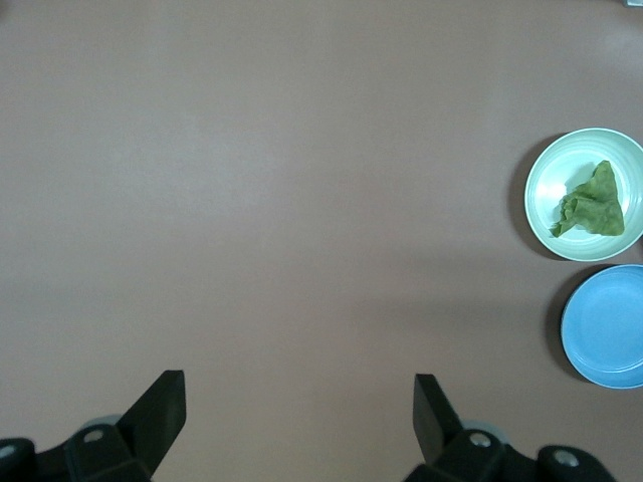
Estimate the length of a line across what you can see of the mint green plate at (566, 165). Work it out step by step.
Real span ≈ 19.6 cm
Edges: (583, 130), (583, 260)
Span in pixels = 260 - 130 = 130 px
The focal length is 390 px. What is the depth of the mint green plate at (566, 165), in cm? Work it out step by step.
Distance = focal length · real span / span in pixels = 390 · 19.6 / 130 = 58.8 cm
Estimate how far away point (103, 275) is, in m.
0.613
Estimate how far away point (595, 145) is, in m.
0.578
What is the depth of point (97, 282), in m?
0.614
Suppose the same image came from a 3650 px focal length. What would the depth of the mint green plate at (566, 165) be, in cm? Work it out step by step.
Distance = focal length · real span / span in pixels = 3650 · 19.6 / 130 = 550.3 cm
